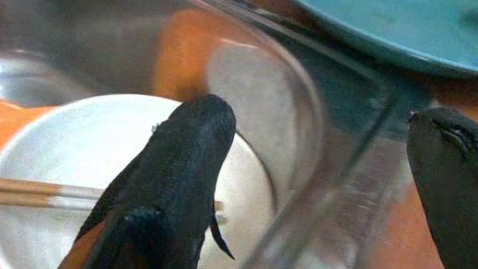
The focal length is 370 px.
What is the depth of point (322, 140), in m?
0.177
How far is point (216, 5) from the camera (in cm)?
27.2
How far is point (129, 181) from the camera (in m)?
0.067
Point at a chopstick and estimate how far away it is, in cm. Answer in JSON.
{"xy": [4, 192], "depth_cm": 18.7}
